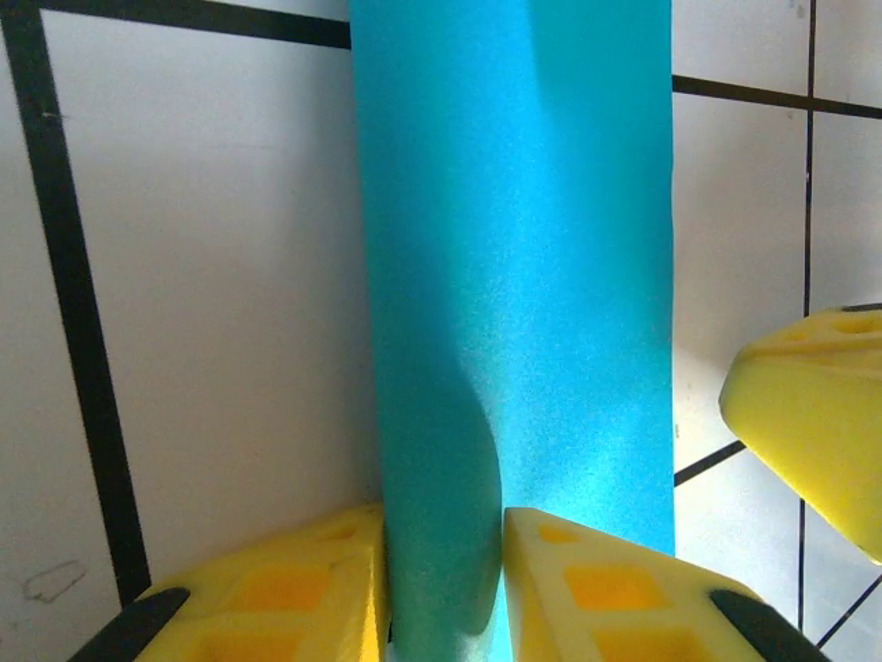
Relative to the jaws and in their own frame, the teal paper located at 573,113 is 2.3 cm right, 6.4 cm up and 3.7 cm forward.
For the arm to point straight at the strip located at 22,26, its up/down shift in the gripper's own frame is 7.6 cm up.
The off-center distance of the strip located at 22,26 from the gripper centerline is 4.9 cm left.
